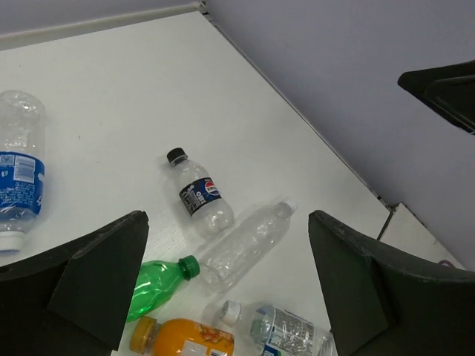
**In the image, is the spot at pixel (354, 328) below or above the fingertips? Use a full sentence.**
The spot at pixel (354, 328) appears below the fingertips in the image.

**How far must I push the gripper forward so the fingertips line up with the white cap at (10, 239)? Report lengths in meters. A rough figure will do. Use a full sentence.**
The approach depth from the fingertips to the white cap at (10, 239) is about 0.07 m.

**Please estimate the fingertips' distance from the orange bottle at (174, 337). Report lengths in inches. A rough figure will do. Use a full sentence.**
The gap between the jaw tips and the orange bottle at (174, 337) is about 10 in.

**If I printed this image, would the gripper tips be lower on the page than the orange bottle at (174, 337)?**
No.

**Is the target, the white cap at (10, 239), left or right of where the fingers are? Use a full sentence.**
Relative to my fingers, the white cap at (10, 239) is on my left.

